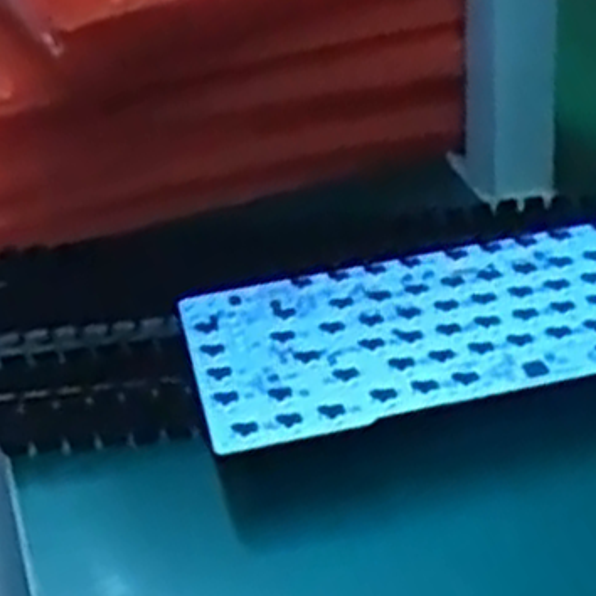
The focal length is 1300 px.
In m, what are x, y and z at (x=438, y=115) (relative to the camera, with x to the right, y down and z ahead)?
(0.087, -0.113, 0.796)

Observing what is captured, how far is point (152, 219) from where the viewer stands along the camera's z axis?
0.779 meters

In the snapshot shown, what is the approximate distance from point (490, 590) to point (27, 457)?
0.743ft

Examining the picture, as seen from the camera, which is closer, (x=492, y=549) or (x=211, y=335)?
(x=492, y=549)

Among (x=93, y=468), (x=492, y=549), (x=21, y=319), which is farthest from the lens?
(x=21, y=319)

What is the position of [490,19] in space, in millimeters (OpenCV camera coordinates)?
(111, -161, 741)

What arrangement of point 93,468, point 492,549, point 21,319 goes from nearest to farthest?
point 492,549, point 93,468, point 21,319

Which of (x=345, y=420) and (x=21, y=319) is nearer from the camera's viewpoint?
(x=345, y=420)

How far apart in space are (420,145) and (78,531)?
0.349m

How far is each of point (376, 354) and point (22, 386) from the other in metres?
0.166

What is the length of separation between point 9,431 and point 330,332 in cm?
15.6

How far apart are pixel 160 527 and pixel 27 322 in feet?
0.574

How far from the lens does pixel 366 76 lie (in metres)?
0.751

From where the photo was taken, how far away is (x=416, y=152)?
80.9 cm

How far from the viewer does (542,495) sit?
555 mm

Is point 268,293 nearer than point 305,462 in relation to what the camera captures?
No

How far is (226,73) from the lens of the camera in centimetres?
70.3

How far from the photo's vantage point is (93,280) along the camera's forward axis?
0.698 metres

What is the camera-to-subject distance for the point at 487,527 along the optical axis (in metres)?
0.552

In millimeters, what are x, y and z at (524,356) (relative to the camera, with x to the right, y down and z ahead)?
(103, 26, 592)

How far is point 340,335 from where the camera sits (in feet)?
2.019

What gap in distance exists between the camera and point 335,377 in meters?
0.593

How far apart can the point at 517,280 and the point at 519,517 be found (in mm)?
134
